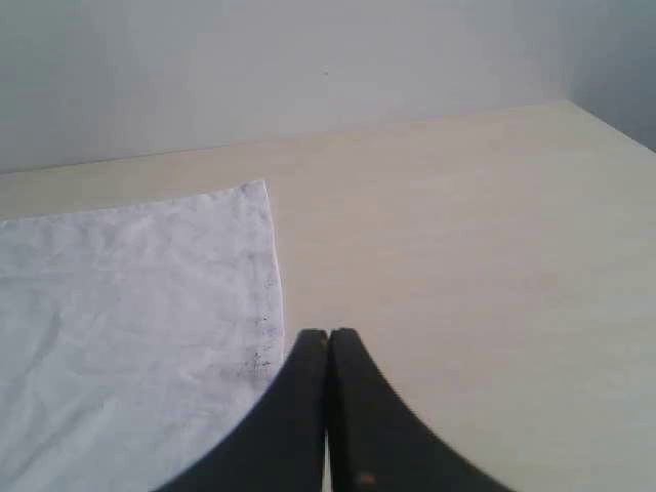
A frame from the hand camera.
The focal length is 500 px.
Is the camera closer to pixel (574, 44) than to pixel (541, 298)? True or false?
false

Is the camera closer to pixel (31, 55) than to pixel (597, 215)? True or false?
false

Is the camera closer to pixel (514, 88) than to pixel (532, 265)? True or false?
false

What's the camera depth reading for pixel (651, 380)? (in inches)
12.1 in

